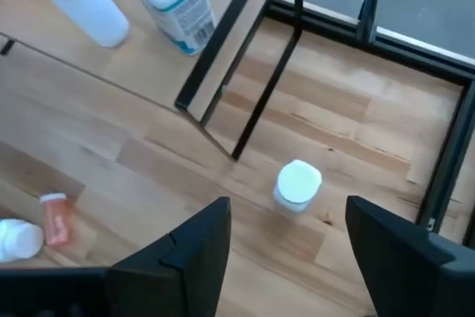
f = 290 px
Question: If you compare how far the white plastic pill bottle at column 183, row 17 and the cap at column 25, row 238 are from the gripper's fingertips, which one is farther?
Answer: the cap

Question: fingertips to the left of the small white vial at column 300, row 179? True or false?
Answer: true

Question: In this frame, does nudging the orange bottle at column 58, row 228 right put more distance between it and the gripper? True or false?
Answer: false

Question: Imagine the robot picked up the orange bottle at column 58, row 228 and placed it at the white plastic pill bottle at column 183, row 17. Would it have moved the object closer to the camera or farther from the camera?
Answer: closer

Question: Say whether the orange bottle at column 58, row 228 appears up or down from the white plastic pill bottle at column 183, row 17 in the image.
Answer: down

